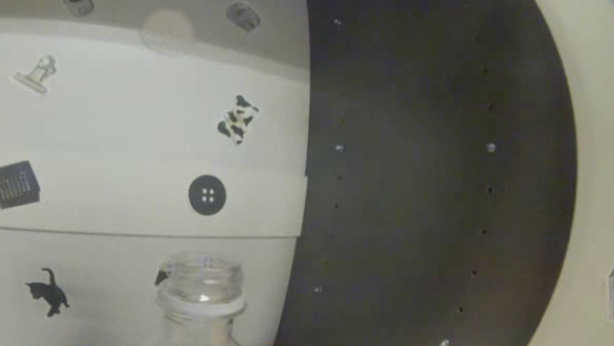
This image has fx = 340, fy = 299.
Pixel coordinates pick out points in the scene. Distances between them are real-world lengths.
The spot at <450, 208> to the spot at <340, 2>, how far?

0.286 meters

Range to the spot at <340, 2>?

0.360 meters

Work out how far the spot at <80, 259> is from the spot at <406, 191>.

0.296 meters

Work out how far the spot at <285, 67> is from the spot at <290, 184>.

0.157 meters

Is the camera more than 0.12 meters away from the spot at <65, 60>? Reply YES or NO.

YES

